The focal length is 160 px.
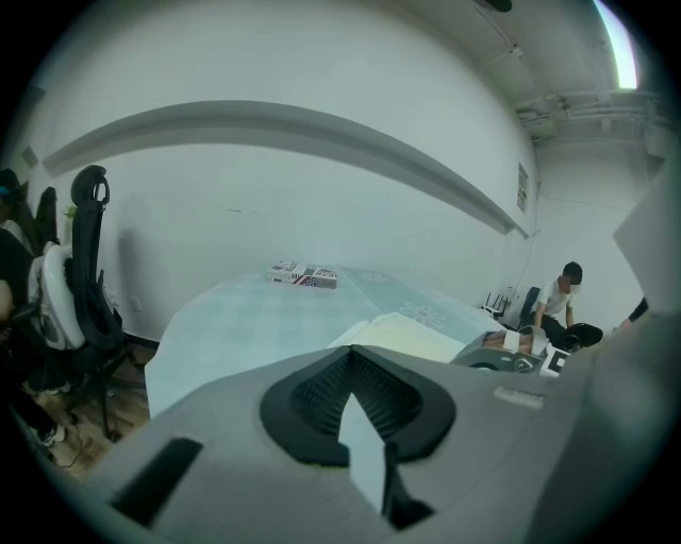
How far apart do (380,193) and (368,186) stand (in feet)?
0.280

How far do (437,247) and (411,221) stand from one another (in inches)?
13.30

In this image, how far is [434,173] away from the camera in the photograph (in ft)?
3.063

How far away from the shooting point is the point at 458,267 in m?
1.267

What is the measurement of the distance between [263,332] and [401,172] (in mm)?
1087

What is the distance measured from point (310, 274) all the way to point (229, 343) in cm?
37.8

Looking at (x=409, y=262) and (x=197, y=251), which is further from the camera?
(x=409, y=262)

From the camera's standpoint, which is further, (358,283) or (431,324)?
(358,283)

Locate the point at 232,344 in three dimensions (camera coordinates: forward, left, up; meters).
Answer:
(0.235, 0.194, -0.131)

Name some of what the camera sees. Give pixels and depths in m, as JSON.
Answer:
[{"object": "notebook", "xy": [411, 332], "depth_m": 0.369}, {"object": "small flat printed packet", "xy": [303, 274], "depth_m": 0.573}]

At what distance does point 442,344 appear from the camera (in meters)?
0.327

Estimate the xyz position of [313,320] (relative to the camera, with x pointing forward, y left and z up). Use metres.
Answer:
(0.367, 0.070, -0.118)

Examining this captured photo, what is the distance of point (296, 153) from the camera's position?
0.697 m

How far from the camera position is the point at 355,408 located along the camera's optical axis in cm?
17.6

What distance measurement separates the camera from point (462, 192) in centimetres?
106.9

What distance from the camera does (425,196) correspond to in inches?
38.45

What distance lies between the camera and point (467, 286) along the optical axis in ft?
4.575

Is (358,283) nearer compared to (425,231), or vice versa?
(358,283)
